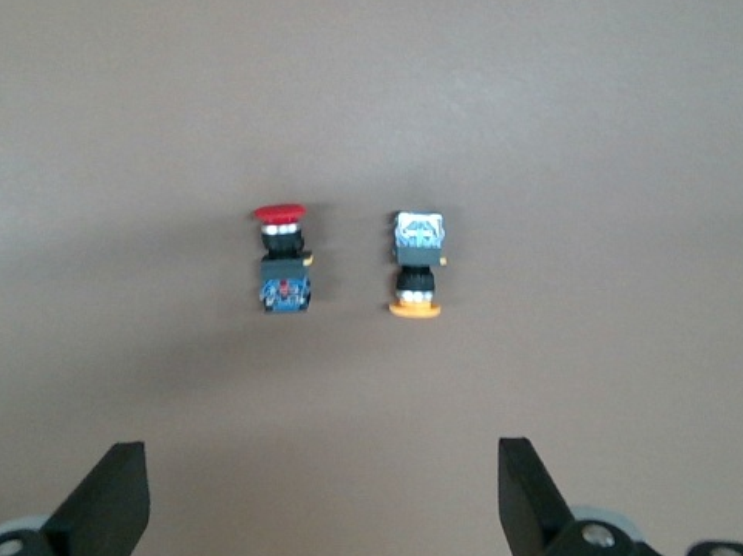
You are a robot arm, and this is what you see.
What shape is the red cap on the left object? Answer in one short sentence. It is round and flared, like a mushroom head.
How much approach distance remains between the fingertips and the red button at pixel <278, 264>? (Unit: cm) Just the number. 27.8
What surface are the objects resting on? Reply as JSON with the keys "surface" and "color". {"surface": "plain flat surface", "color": "grayish beige"}
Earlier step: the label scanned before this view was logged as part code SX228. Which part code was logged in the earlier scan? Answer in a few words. Part code SX228
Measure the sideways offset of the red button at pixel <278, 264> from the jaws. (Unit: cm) 4.7 left
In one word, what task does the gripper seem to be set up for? Grasping
